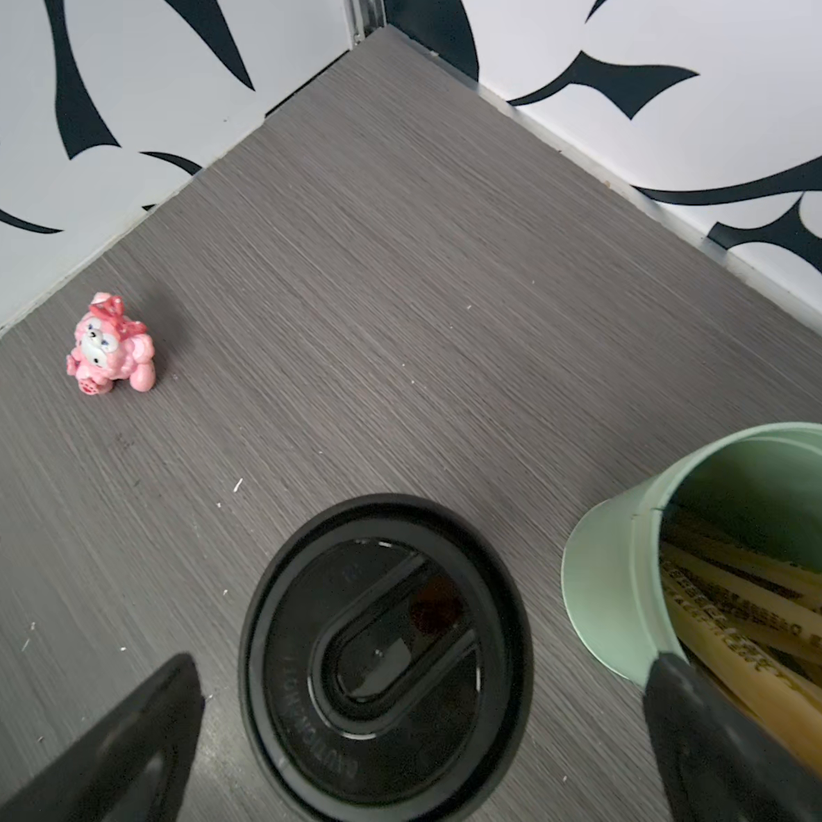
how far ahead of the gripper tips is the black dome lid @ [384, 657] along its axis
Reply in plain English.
Only counting the approach direction, the black dome lid @ [384, 657] is forward of the fingertip plane by 2.6 cm.
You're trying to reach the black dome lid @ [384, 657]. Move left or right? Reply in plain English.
The black dome lid @ [384, 657] is positioned to the gripper's left.
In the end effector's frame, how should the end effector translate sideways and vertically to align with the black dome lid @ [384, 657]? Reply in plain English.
Aligning the claw with the black dome lid @ [384, 657] in gripper coordinates takes 1.4 cm to the left and 2.9 cm down.
